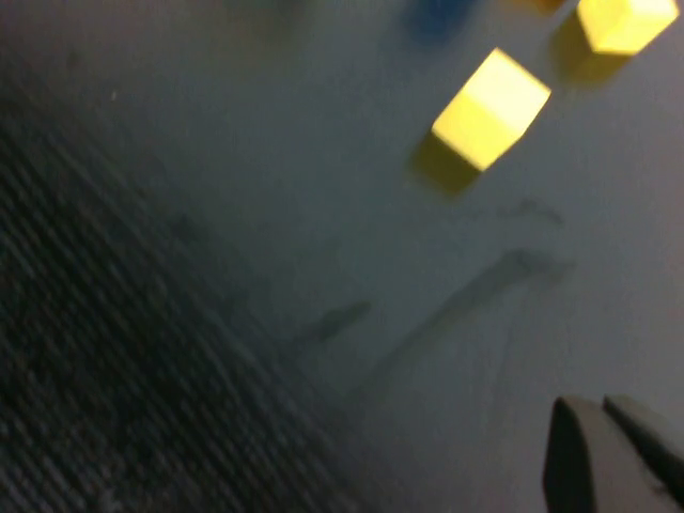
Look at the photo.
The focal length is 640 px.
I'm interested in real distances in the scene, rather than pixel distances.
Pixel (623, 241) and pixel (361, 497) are 0.220 m apart.
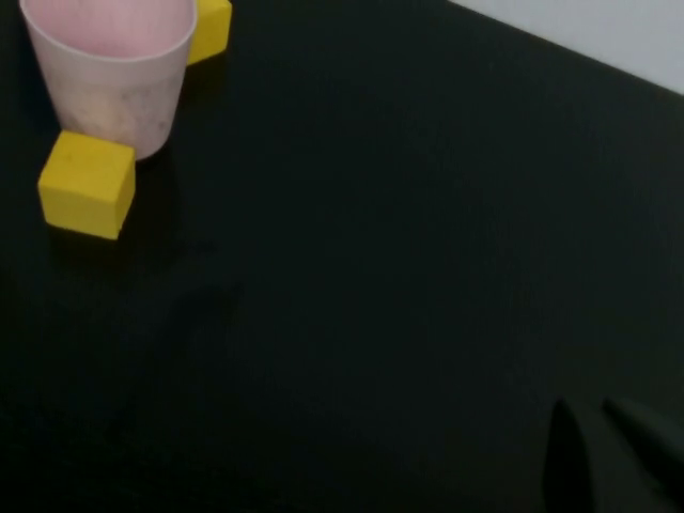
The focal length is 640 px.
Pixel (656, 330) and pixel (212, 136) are 0.323 m apart.
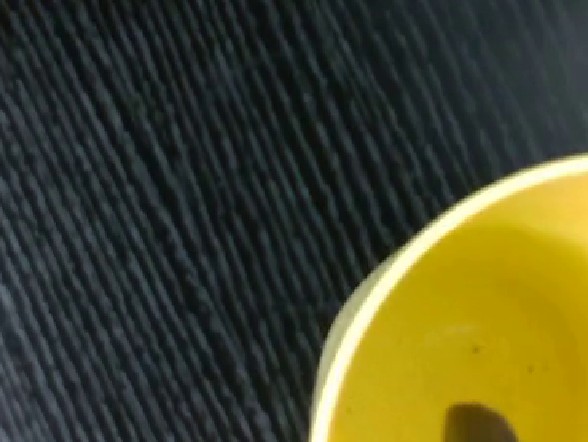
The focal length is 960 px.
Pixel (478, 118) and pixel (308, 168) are 0.038 m apart.
